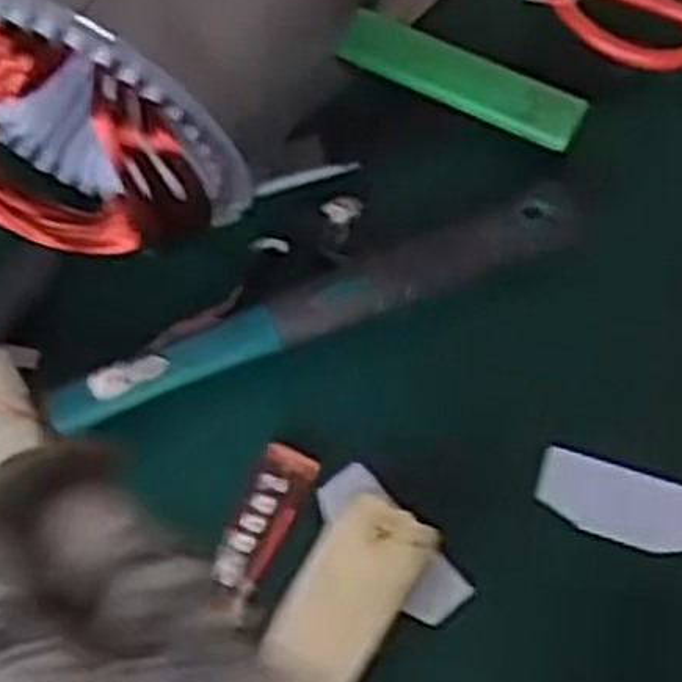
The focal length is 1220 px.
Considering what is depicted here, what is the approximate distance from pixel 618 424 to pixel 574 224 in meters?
0.09

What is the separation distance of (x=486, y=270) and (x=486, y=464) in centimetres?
8.1

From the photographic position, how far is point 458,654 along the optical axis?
483 millimetres

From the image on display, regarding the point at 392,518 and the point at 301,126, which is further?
the point at 301,126

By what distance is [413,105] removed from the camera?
21.94 inches

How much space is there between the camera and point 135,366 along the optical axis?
1.608 ft

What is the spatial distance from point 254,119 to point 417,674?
8.76 inches

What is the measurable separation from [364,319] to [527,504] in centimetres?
10.1

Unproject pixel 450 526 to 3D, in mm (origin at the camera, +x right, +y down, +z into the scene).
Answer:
(44, 75, 496)

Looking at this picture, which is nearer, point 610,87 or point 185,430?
point 185,430

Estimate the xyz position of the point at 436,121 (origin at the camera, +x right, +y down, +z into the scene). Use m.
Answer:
(0.043, -0.099, 0.552)

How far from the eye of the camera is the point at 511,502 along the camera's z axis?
501mm

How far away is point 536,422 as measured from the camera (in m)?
0.51

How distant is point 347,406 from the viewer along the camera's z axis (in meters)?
0.51

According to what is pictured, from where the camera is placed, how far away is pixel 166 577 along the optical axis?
204 millimetres

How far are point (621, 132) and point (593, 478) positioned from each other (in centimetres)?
15.9

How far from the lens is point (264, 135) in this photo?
18.17 inches

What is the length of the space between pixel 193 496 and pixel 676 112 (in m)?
0.28

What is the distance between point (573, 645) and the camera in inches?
19.08

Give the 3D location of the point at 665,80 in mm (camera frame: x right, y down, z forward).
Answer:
(148, -119, 564)

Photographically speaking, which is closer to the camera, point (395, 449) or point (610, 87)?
point (395, 449)
